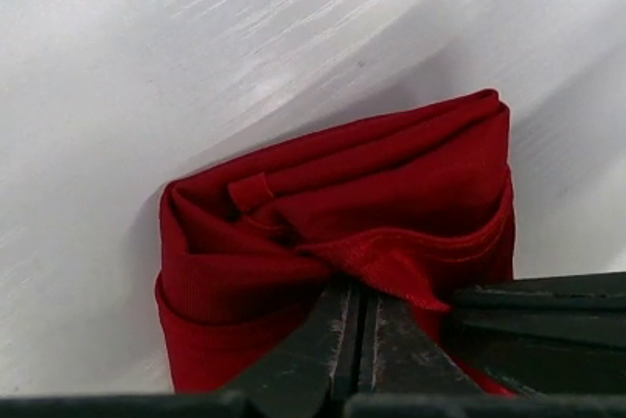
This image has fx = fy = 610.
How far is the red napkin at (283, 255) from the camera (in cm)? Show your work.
Real size ≈ 7.8 cm
Edges: (157, 286), (512, 201)
Size in pixels = √((512 − 157)² + (286 − 201)²) = 365 px
Depth = focal length × real size ÷ size in pixels = 610 × 7.8 ÷ 365 = 13.0 cm
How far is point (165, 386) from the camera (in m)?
0.145
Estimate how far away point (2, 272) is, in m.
0.117
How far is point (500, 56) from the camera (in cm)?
15.9
